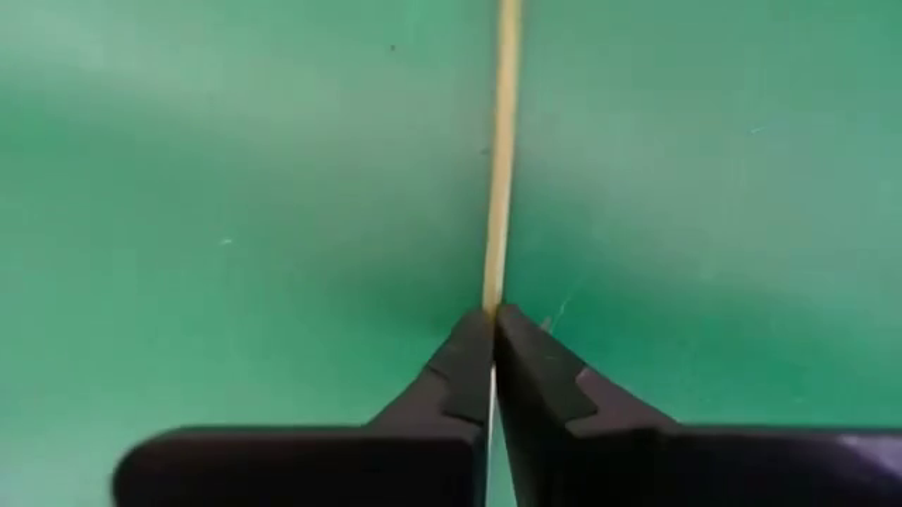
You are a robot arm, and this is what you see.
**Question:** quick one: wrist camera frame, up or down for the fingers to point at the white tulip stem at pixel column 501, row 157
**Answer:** up

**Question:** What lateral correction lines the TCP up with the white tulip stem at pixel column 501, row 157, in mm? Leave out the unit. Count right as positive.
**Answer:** +1

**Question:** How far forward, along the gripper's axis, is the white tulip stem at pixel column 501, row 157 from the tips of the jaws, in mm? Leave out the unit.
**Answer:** 7

